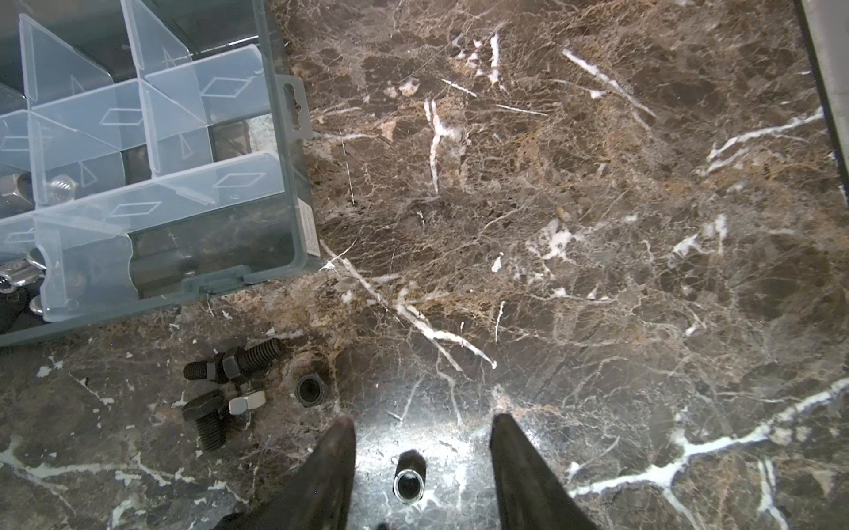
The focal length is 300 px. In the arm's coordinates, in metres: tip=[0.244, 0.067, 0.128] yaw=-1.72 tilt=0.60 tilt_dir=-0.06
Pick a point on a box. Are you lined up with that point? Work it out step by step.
Box: at (293, 183)
Going straight down, the gripper lands at: (434, 362)
Error right in the image ~ -0.086 m
Error up in the image ~ 0.107 m
Image right, in the arm's axes = (cos(yaw), sin(yaw)) = (cos(-1.72), sin(-1.72)) = (-0.149, -0.989)
Image up, in the arm's axes = (-sin(yaw), cos(yaw)) = (0.989, -0.149)
Move = error right * image right + error up * image up = -0.086 * (-0.149, -0.989) + 0.107 * (0.989, -0.149) = (0.119, 0.069) m
Goal = tip + move = (0.244, 0.067) + (0.119, 0.069) = (0.363, 0.136) m
Distance to move = sqrt(0.119**2 + 0.069**2) = 0.138 m
Lined up (within 0.02 m)? 0.138 >= 0.02, so no
